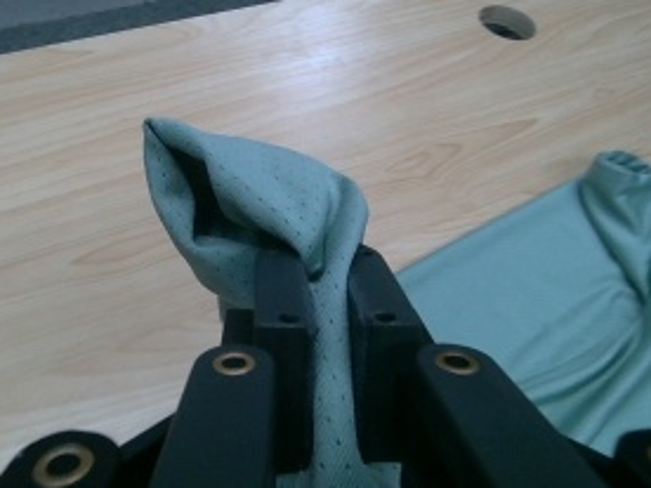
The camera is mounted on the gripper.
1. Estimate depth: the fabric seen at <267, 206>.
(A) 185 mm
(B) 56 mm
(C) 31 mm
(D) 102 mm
D
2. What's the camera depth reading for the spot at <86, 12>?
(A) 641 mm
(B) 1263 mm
B
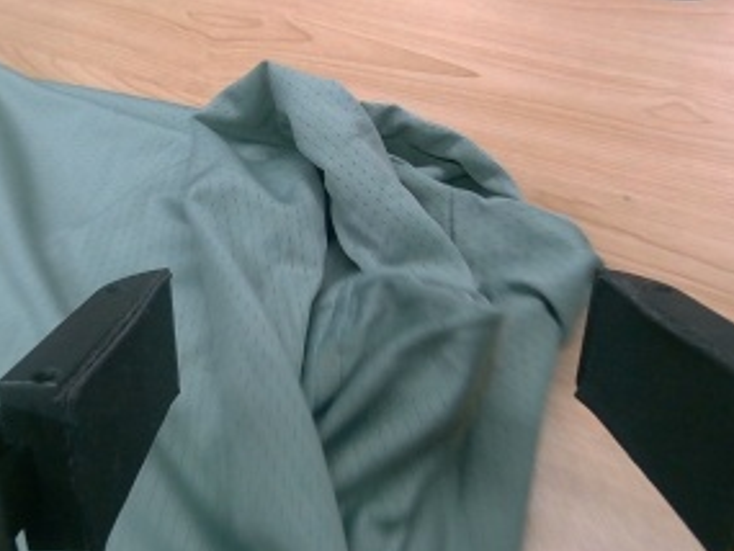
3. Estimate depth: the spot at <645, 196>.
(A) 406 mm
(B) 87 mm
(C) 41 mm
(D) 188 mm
D
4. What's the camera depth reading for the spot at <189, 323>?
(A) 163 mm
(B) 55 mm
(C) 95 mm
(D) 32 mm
A
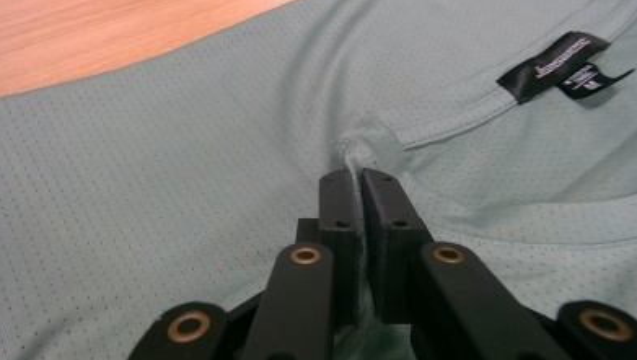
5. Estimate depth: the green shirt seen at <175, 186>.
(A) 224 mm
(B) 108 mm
B
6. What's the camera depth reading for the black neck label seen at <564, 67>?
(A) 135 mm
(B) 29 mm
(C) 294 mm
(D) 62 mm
A
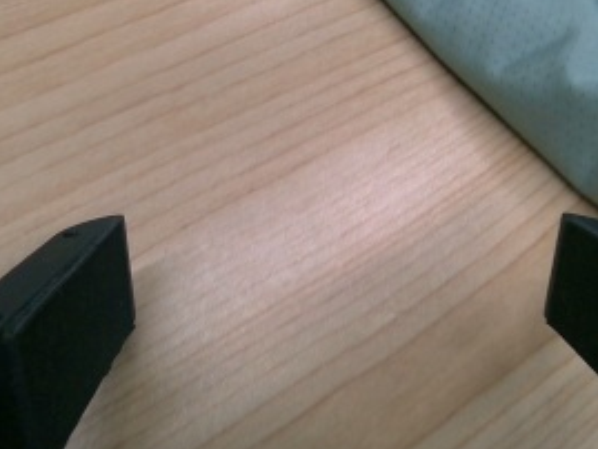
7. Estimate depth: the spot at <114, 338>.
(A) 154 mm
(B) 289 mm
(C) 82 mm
C
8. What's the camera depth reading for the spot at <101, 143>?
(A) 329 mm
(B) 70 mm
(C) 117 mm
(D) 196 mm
C
